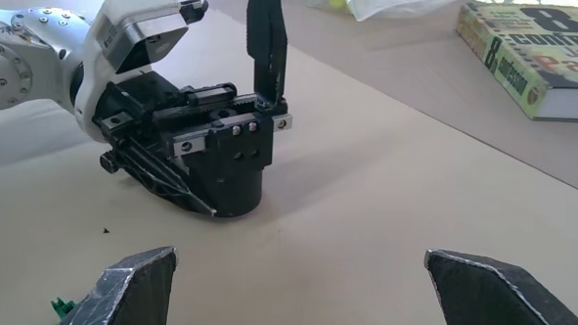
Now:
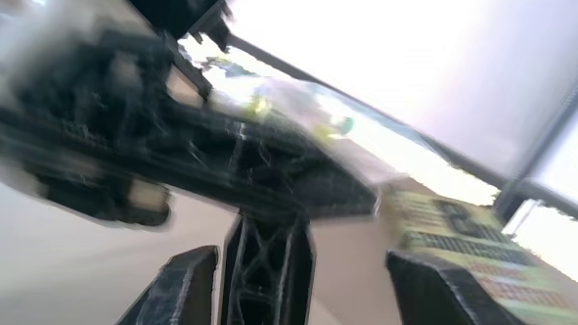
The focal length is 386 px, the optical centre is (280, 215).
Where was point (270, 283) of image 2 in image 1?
moved
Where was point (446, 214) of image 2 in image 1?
[540, 18]
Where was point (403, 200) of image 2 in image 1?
[486, 13]
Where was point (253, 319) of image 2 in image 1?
moved
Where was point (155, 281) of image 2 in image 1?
on the gripper
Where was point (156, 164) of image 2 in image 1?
moved
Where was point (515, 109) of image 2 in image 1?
out of view
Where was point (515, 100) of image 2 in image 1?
out of view
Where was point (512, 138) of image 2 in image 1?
out of view
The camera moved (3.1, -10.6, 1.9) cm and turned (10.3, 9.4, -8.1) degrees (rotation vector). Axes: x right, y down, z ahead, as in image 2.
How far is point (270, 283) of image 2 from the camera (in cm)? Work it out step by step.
Match in image 1: it moved, so can't triangulate
Depth by eye ≈ 10.5 cm
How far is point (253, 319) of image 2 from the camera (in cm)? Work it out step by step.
Match in image 1: it moved, so can't triangulate
Depth by eye ≈ 10.4 cm
